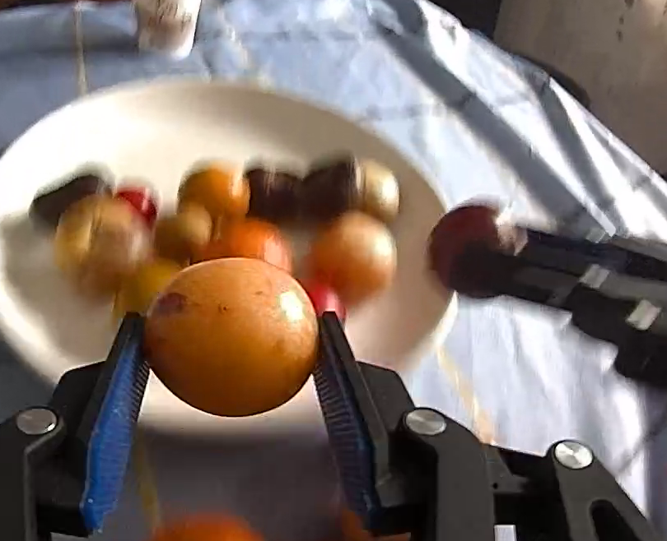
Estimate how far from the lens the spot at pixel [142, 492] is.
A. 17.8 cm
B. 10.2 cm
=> A.
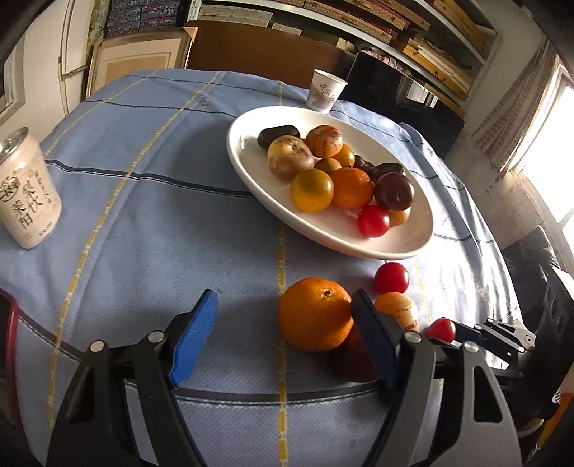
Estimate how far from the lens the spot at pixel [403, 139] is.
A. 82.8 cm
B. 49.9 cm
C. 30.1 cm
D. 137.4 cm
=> B.
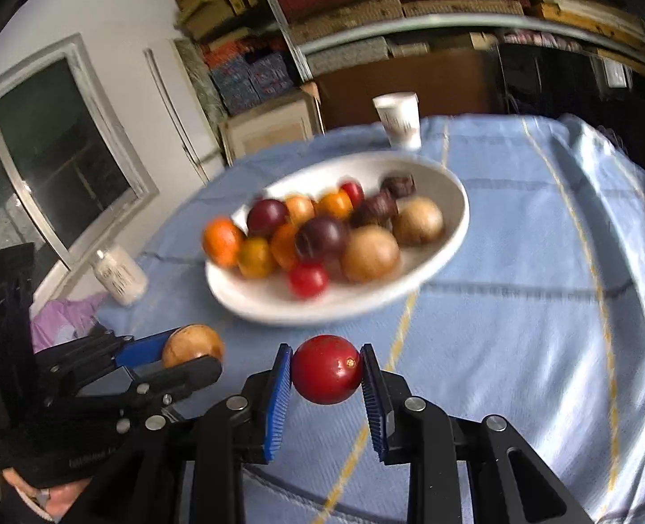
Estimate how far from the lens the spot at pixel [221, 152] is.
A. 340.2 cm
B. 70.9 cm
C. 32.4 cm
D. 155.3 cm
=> D.
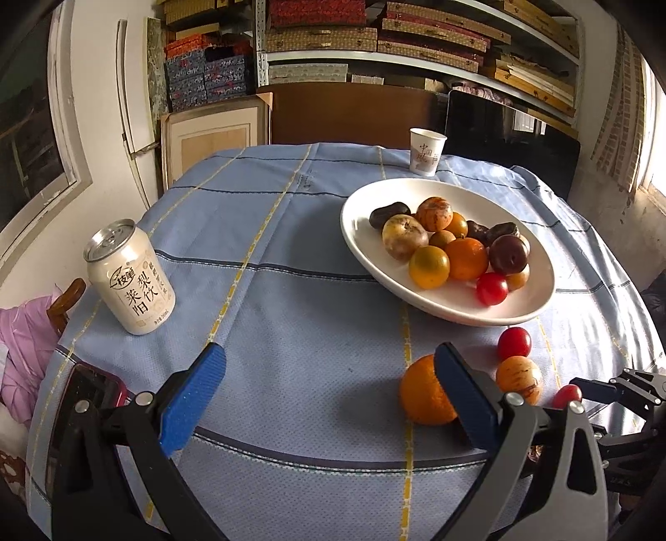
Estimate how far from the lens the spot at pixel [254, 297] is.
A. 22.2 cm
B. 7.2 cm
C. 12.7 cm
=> A.
